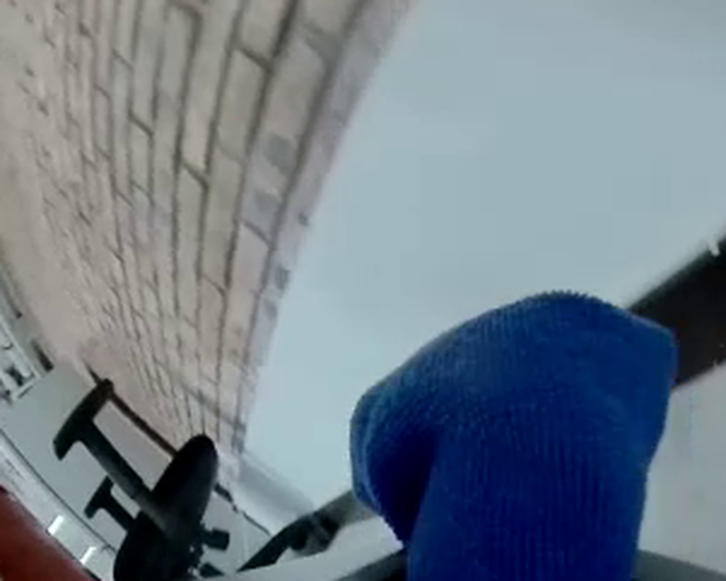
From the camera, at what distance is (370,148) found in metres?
0.29

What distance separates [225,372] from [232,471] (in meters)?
0.68

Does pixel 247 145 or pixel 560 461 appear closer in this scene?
pixel 560 461

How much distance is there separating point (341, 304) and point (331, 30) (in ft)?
0.84

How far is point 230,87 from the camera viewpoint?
376 mm

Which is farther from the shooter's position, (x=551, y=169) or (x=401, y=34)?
(x=401, y=34)

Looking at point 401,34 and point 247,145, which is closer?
point 401,34

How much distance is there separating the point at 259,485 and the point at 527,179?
1.19 metres

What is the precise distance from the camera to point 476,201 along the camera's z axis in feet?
0.81

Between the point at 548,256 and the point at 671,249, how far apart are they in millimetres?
83

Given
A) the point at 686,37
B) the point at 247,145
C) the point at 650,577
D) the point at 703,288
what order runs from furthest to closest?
the point at 247,145 → the point at 703,288 → the point at 686,37 → the point at 650,577

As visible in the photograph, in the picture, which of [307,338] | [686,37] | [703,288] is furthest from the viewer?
[307,338]

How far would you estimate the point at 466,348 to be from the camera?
71 mm

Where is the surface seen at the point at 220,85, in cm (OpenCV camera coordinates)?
(-15.8, -21.4, 38.1)

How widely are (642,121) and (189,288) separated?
67.1 centimetres

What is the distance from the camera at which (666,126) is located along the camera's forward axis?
0.15 metres

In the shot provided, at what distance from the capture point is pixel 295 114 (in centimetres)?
35.0

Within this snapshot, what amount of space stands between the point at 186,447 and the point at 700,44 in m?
1.17

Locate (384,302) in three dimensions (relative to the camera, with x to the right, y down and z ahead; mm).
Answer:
(20, 11, 358)

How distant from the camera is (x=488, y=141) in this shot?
0.735ft

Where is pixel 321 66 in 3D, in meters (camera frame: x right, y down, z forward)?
(-0.044, -0.192, 0.309)

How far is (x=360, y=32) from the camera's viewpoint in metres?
0.28

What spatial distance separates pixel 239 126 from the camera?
396mm
